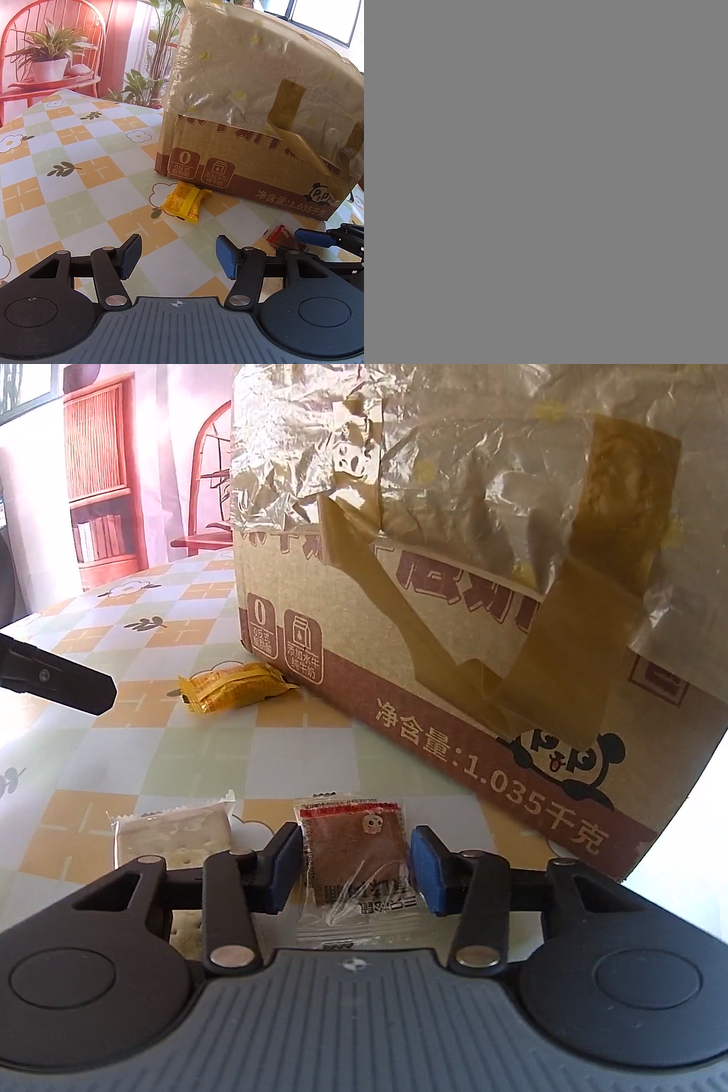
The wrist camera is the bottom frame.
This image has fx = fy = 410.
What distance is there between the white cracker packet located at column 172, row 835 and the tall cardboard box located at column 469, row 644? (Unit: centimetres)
13.2
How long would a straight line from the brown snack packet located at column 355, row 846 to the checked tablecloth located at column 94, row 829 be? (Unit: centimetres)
12.7
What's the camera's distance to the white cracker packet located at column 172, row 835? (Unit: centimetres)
13.2
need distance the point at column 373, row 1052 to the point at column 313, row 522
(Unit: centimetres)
20.6
